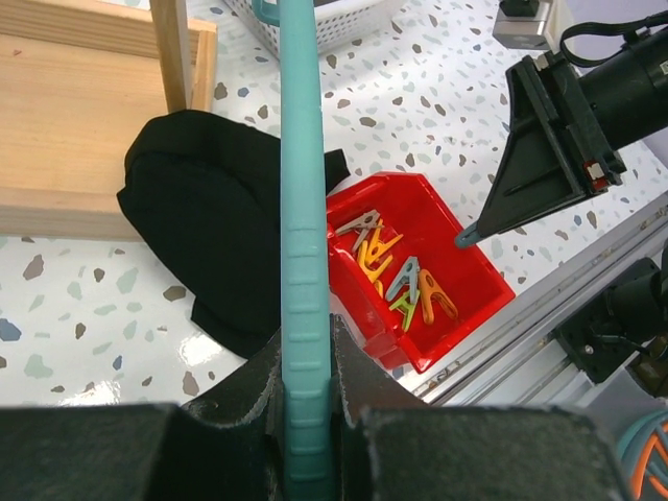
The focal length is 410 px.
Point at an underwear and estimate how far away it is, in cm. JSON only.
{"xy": [210, 220], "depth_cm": 32.9}
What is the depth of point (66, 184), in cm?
36.5
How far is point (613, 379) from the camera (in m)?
0.433
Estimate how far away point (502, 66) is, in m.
0.617
